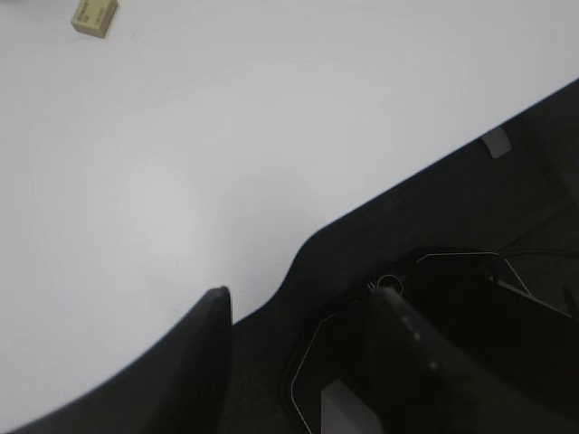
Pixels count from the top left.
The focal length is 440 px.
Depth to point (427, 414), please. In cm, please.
7.4 centimeters
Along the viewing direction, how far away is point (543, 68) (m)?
0.348 meters
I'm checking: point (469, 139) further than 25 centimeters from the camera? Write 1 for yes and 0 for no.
1
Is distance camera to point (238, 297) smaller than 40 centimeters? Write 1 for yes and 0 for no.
1
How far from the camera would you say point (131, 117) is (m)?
0.314 meters
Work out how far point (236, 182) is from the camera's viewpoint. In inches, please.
12.2 inches
